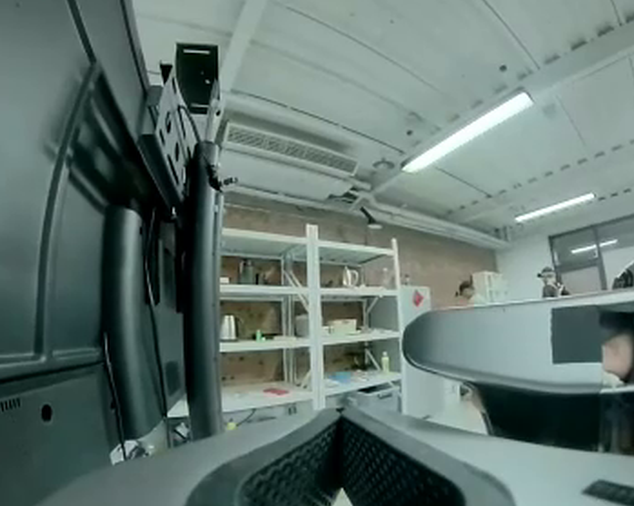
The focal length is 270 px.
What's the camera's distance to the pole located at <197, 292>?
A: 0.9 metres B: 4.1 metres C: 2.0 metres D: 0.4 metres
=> D
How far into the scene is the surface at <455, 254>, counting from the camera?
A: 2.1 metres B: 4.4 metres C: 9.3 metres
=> B
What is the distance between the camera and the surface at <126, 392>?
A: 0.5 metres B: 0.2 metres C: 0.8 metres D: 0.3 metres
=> D
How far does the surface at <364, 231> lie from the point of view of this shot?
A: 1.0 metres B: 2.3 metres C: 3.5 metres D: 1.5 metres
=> C
